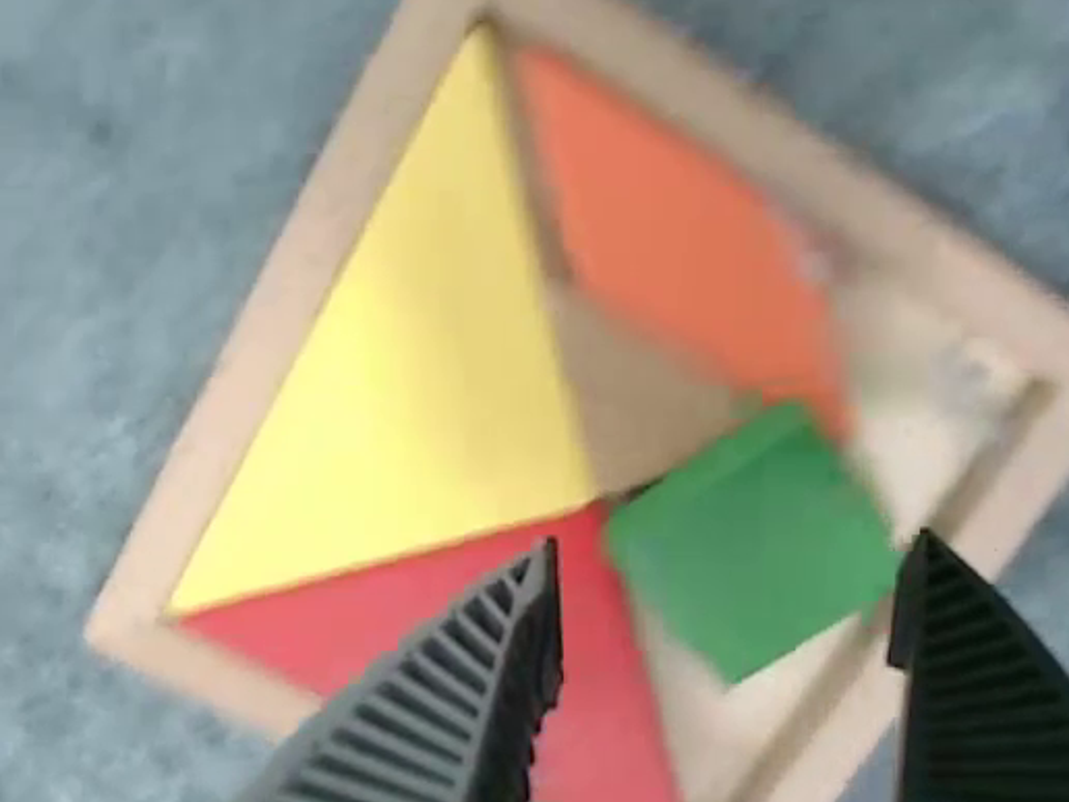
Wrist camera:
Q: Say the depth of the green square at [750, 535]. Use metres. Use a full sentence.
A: The distance between the lens and the green square at [750, 535] is 0.143 metres.
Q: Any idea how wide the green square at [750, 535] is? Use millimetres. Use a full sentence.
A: To grasp the green square at [750, 535], the gripper must open about 38 millimetres.
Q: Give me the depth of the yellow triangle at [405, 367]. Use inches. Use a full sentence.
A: Looking through the camera, the yellow triangle at [405, 367] is about 5.5 inches away.
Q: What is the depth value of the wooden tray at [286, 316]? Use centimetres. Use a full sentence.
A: The distance between the lens and the wooden tray at [286, 316] is 13.7 centimetres.
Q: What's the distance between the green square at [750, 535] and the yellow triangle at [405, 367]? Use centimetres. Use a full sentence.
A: The Euclidean distance from the green square at [750, 535] to the yellow triangle at [405, 367] measures 5.8 centimetres.
